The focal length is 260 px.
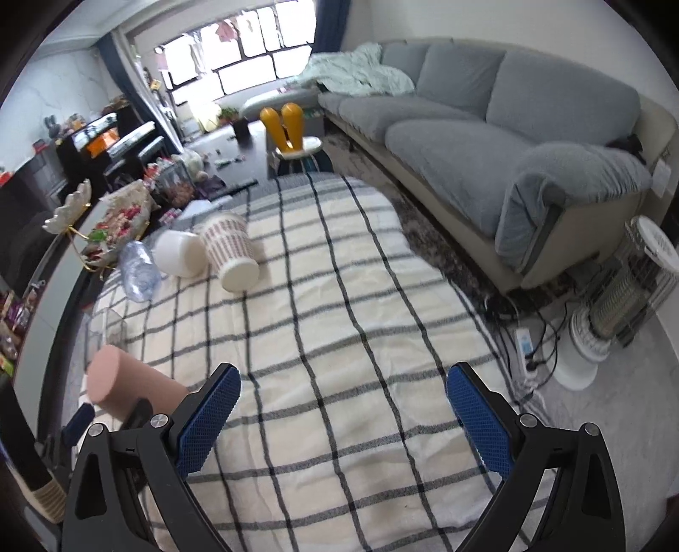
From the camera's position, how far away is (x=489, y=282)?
82.1 centimetres

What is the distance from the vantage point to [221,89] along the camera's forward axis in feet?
9.623

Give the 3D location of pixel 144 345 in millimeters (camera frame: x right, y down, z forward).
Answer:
(-266, 71, 270)

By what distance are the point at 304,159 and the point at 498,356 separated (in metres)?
1.301

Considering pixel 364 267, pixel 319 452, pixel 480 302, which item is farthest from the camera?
pixel 480 302

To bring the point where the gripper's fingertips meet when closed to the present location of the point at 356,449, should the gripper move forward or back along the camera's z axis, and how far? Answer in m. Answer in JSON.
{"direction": "forward", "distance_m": 0.054}

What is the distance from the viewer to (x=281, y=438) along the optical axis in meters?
0.195

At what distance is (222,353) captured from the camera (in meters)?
0.255

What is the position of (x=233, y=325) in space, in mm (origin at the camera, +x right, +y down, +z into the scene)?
(-124, 37, 276)

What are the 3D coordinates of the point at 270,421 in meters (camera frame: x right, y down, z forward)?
(-0.064, 0.114, 0.205)

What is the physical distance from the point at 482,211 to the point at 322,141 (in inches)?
67.31

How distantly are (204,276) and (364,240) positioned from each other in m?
0.227

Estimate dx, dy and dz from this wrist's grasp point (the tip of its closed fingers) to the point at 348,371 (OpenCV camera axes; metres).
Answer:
(0.003, 0.034, 0.098)

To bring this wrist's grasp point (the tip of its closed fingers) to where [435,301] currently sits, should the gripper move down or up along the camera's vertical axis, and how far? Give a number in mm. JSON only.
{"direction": "up", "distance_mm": 27}

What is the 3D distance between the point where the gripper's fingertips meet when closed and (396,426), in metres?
0.105

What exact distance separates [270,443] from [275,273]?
0.198m

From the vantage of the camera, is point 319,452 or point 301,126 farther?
point 301,126

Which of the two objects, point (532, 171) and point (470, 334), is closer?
point (470, 334)

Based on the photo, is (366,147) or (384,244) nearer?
(384,244)

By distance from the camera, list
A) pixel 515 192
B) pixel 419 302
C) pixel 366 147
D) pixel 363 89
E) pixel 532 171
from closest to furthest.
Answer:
pixel 419 302
pixel 532 171
pixel 515 192
pixel 366 147
pixel 363 89

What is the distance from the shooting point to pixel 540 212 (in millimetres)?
371

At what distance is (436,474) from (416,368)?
97 millimetres

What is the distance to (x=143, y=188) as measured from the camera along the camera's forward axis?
22.25 inches

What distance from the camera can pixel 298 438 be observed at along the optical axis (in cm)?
19.4

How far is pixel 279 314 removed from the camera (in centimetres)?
27.7

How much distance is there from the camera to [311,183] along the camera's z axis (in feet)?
1.437

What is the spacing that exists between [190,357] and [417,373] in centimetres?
24.2
